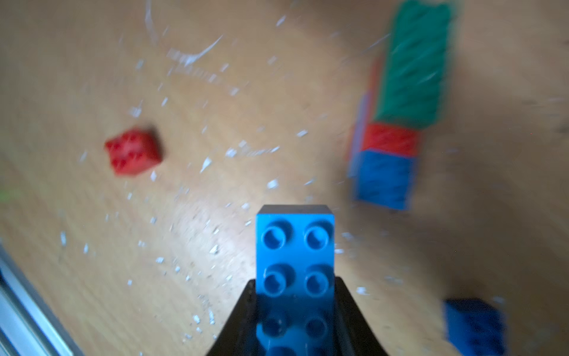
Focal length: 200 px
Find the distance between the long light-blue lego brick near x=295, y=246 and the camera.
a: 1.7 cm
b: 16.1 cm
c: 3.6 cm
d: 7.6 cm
d

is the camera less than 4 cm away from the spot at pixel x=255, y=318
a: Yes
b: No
b

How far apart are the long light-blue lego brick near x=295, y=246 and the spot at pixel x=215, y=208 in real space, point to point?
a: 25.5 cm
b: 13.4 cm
b

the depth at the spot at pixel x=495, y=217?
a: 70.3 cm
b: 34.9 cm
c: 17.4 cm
c

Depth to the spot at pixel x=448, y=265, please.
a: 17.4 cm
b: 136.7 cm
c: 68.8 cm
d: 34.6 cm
a

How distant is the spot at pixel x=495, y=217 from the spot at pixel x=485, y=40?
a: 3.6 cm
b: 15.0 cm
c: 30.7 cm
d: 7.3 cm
b

